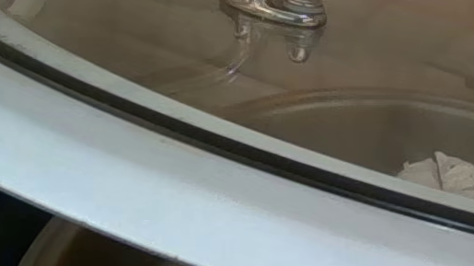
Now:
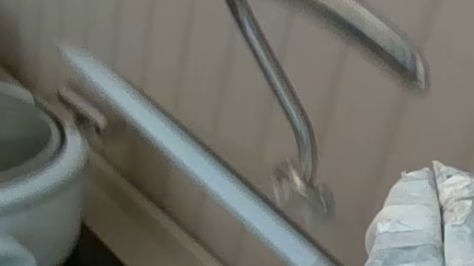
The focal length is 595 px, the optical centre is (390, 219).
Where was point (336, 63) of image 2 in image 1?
out of view
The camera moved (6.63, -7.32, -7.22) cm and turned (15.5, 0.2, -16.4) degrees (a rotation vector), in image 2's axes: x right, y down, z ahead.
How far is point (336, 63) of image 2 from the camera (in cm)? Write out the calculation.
In image 1: out of view, so can't triangulate
Estimated depth ≈ 53.0 cm
